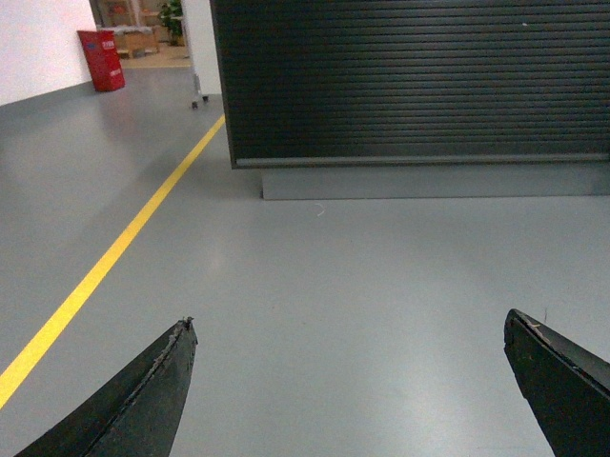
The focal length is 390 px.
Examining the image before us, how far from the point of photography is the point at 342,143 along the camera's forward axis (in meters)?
1.324

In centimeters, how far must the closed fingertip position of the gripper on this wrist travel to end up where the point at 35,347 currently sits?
102.1

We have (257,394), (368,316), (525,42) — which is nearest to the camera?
(257,394)

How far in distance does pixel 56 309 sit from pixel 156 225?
1.486 feet

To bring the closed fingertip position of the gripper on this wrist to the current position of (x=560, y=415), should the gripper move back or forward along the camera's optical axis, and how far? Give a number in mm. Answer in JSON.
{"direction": "back", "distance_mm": 20}

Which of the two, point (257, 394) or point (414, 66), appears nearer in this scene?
point (257, 394)

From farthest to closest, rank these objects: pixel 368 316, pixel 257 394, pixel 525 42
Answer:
pixel 525 42 > pixel 368 316 > pixel 257 394

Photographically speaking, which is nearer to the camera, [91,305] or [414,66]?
[91,305]

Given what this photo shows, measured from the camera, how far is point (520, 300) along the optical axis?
96.5 cm

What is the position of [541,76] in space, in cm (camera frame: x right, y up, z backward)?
(73.0, 51.4, -121.2)

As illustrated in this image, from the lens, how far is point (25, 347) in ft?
2.830

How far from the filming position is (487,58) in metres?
1.188

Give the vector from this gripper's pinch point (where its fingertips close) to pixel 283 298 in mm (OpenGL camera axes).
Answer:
(-86, -137, -891)

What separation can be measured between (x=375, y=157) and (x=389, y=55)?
32.9 cm

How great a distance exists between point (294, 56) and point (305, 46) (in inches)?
1.74

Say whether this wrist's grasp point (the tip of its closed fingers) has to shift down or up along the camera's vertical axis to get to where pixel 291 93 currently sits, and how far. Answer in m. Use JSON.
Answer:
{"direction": "up", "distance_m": 0.490}

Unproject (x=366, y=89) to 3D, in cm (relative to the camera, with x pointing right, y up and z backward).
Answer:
(17.1, 47.9, -123.3)

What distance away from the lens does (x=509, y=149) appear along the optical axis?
1328mm

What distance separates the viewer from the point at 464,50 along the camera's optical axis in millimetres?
1177

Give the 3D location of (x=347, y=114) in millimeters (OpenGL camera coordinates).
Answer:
(113, 409, -1275)

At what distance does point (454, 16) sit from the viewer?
113.1 centimetres

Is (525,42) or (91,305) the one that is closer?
(91,305)

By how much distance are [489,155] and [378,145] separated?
0.394 meters

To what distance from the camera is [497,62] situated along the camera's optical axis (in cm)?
119.4

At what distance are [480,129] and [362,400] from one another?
39.54 inches

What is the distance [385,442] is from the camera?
66.2 cm

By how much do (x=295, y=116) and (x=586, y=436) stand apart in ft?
4.234
